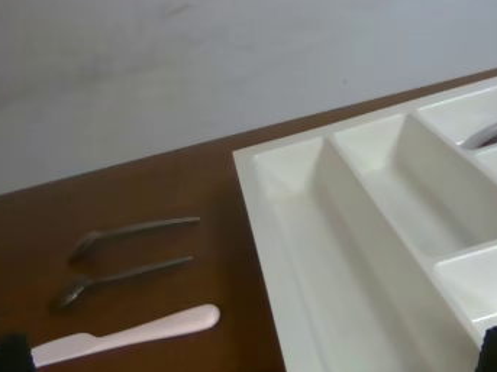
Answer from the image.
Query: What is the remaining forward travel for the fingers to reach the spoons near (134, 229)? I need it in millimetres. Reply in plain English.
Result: The forward offset of the spoons near (134, 229) from the gripper's fingertips along the tool axis is 331 millimetres.
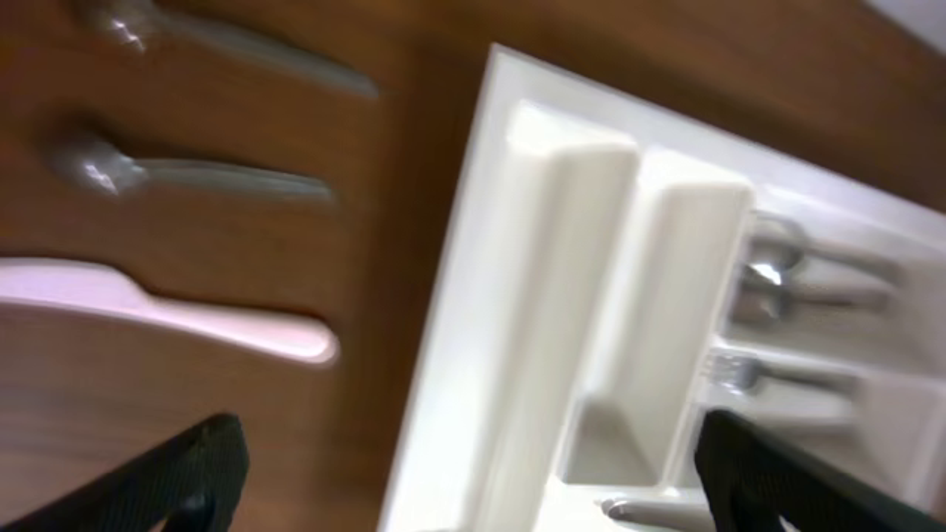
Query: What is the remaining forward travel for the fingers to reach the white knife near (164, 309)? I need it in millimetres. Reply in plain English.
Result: The forward offset of the white knife near (164, 309) from the gripper's fingertips along the tool axis is 136 millimetres.
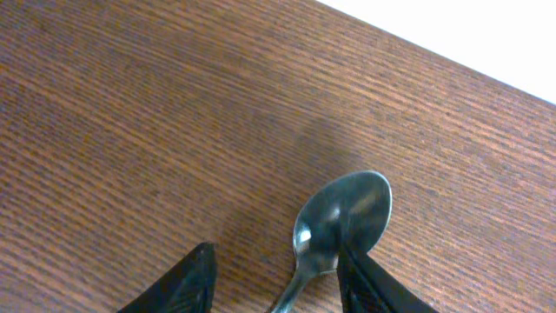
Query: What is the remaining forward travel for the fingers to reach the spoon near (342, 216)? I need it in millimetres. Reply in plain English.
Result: The forward offset of the spoon near (342, 216) from the gripper's fingertips along the tool axis is 8 millimetres.
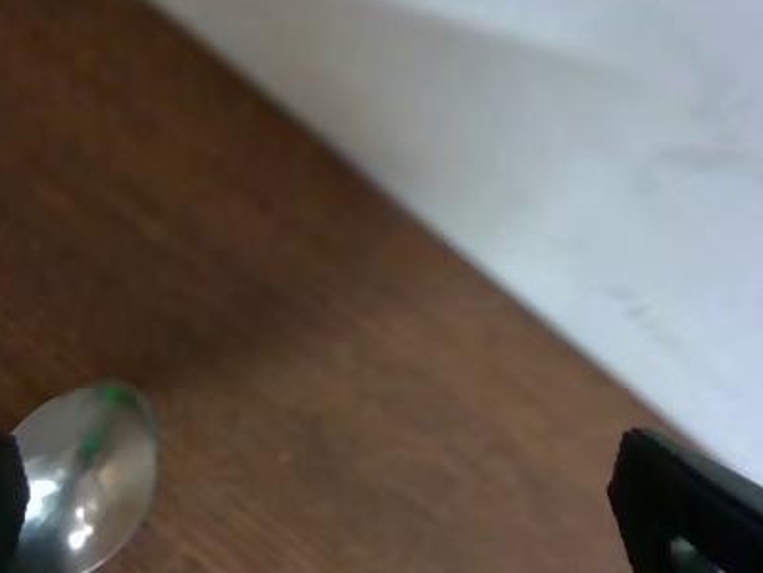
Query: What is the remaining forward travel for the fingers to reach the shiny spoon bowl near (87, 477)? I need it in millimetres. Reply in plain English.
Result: The forward offset of the shiny spoon bowl near (87, 477) from the gripper's fingertips along the tool axis is 8 millimetres.
